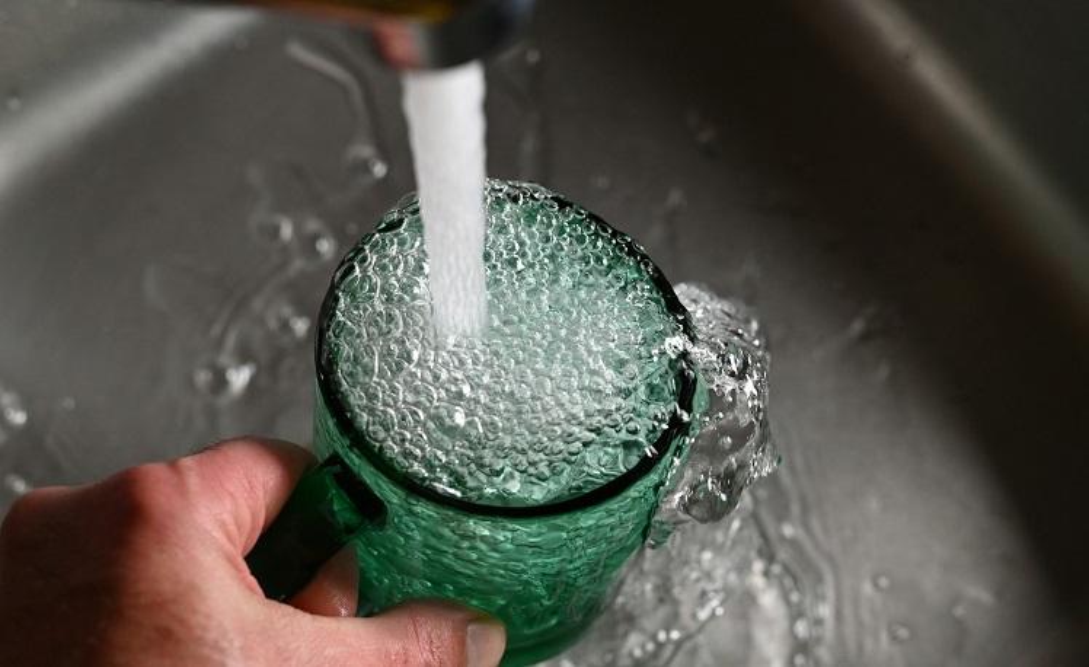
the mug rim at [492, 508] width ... 8.1 centimetres.
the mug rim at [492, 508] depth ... 42.8 centimetres.
